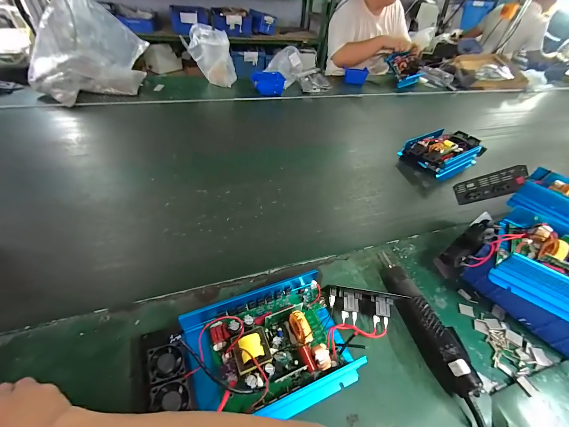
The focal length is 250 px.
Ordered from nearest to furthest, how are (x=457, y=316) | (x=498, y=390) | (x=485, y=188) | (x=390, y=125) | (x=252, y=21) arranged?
(x=498, y=390) < (x=457, y=316) < (x=485, y=188) < (x=390, y=125) < (x=252, y=21)

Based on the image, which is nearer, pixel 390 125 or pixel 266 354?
pixel 266 354

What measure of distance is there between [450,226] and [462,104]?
103.9cm

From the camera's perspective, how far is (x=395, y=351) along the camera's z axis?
0.392 meters

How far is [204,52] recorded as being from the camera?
98.8 centimetres

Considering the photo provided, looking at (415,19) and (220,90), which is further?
(415,19)

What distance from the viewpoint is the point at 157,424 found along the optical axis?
0.711 feet

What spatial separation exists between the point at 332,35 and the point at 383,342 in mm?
1536

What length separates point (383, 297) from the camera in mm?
418

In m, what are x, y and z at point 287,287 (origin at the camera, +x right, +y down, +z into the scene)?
(0.005, 0.121, 0.412)

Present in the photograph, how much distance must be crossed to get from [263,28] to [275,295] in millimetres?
2685

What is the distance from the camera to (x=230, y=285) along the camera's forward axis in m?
0.437

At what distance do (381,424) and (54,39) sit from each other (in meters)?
1.332

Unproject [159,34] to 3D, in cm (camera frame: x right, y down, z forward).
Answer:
(-105.3, -151.3, 211.0)

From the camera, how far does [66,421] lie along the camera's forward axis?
0.726 feet

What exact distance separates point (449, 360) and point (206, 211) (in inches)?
20.45

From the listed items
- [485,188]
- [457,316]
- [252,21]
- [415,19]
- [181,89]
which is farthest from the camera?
[252,21]

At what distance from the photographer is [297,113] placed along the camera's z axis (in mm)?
1148

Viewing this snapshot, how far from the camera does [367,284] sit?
0.471 m

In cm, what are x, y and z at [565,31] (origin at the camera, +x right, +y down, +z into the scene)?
(195.4, -126.4, 174.1)

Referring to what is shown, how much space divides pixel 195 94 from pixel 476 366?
1241mm

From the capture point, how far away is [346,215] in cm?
61.9
